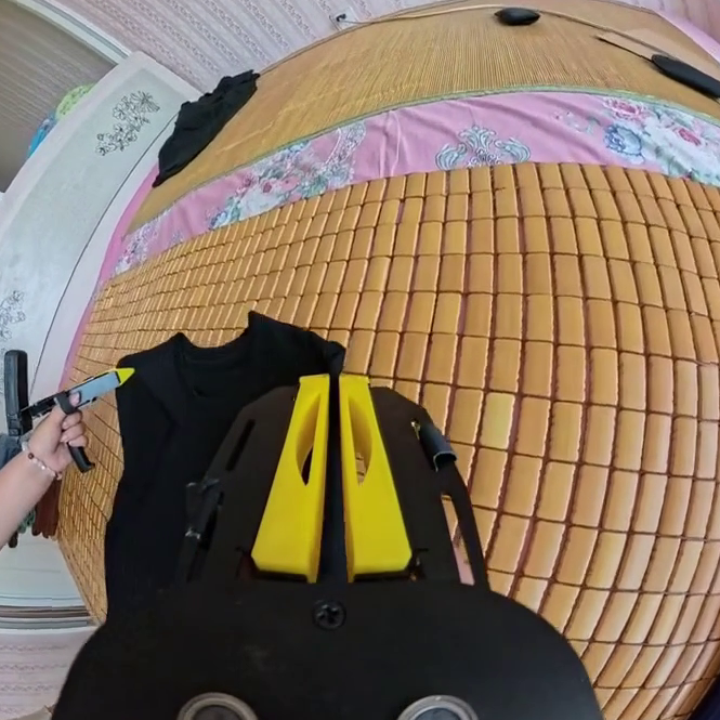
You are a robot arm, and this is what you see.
1. What's the extra depth of the point at [216, 283] beyond the point at [510, 382], in m? Just the number.
0.208
2. Determine the distance from the point at [510, 382] to the pink flowered sheet at [480, 138]. [m] Just the number.
0.291
3. From the camera's point of view, which is nearer: the point at [103, 498] or the point at [539, 305]?
point at [539, 305]
4. the point at [417, 354] further from lens than the pink flowered sheet at [480, 138]
(yes/no)
no
5. What's the depth of the point at [558, 220] in this frame, in m? Just the number.
0.223
6. what depth is the point at [366, 152] at
[m] Just the number.
0.365
